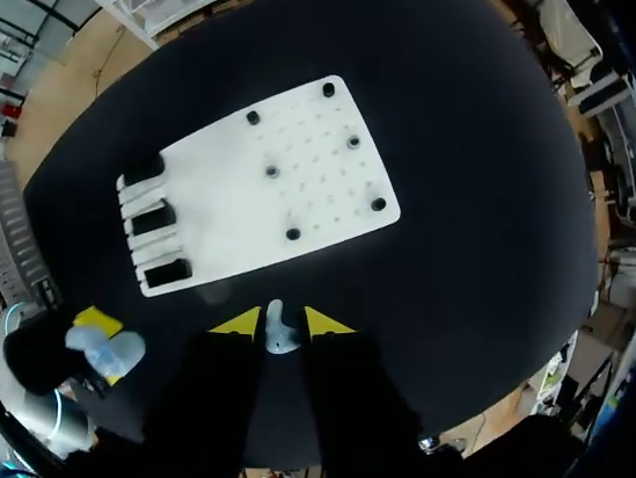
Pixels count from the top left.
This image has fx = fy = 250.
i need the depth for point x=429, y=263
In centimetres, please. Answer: approx. 22.6 centimetres
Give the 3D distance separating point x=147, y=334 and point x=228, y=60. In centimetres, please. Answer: approx. 36.1 centimetres
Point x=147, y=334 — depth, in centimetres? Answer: approx. 24.5 centimetres
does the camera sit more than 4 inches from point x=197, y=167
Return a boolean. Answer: true
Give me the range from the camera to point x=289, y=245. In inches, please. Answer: approx. 8.8 inches
